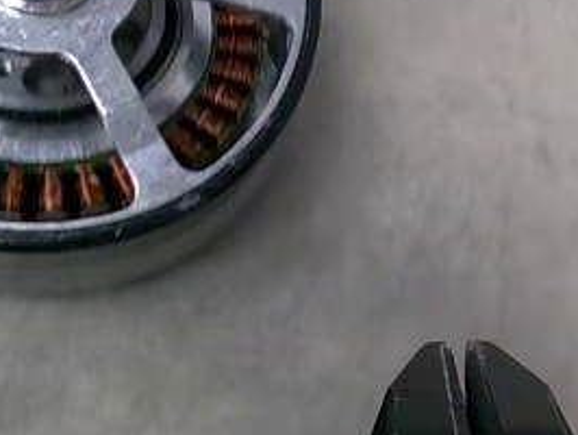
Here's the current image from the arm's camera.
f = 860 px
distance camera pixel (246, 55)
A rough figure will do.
13 cm
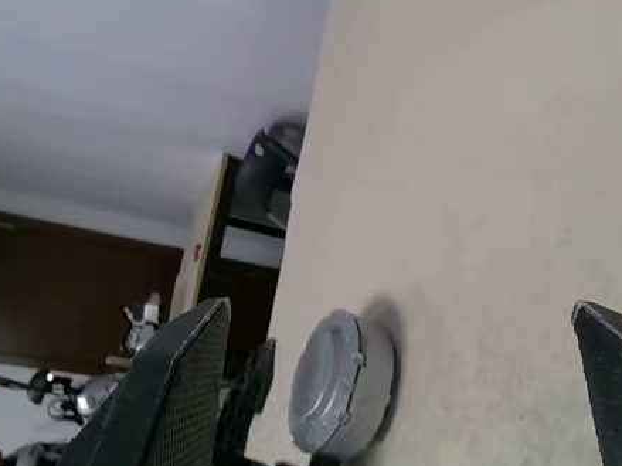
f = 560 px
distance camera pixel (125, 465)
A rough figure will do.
6 cm
